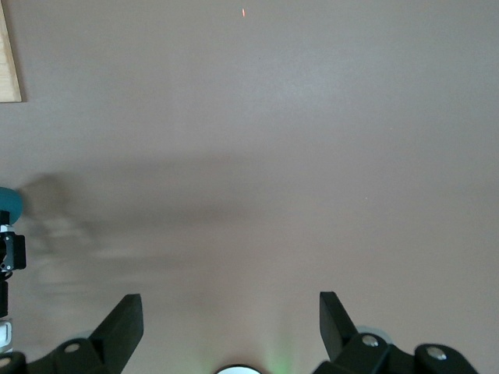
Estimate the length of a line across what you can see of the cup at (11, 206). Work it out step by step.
True size ~ 6.8 cm
Edges: (11, 189), (11, 224)
Size in the image = 224 - 189 = 35 px
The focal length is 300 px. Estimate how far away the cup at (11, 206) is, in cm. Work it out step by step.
Distance = focal length * true size / size in the image = 300 * 6.8 / 35 = 58.3 cm
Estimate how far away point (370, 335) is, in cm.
10.7
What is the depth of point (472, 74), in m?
0.543
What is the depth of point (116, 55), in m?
0.535
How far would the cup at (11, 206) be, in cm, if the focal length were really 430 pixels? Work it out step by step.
Distance = focal length * true size / size in the image = 430 * 6.8 / 35 = 83.5 cm
